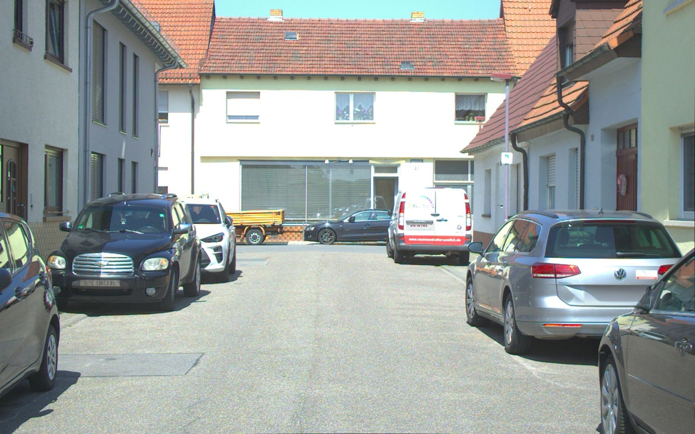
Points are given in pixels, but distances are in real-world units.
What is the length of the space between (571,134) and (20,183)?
10949 millimetres

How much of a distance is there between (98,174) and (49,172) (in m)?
4.04

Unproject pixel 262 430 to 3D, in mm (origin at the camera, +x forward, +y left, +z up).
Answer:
(8264, 548, -1444)

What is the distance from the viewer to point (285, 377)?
10.8m

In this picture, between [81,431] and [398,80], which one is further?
[398,80]

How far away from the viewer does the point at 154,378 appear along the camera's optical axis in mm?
10873

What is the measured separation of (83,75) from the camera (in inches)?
971

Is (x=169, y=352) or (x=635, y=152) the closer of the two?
(x=169, y=352)

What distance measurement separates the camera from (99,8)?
26.3 meters

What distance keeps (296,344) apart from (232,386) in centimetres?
287

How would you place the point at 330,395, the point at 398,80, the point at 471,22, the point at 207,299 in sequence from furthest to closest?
the point at 471,22, the point at 398,80, the point at 207,299, the point at 330,395

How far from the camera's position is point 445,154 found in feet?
160

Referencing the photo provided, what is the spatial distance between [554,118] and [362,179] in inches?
943

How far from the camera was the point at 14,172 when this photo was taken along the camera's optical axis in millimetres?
20006

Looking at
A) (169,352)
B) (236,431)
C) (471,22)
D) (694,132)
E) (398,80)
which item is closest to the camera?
(236,431)

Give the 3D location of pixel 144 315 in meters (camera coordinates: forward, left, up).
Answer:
(16.99, 2.75, -1.40)

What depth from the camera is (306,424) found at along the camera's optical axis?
27.9ft

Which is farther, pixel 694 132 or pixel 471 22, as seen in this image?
pixel 471 22

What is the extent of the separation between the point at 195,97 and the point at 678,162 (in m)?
33.8

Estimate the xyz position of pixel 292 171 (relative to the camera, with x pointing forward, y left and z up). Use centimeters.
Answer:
(5290, 226, 173)

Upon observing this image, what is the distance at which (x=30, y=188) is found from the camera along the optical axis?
21.0 metres

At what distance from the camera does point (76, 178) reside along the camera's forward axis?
24268 mm

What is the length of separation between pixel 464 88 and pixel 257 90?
816cm
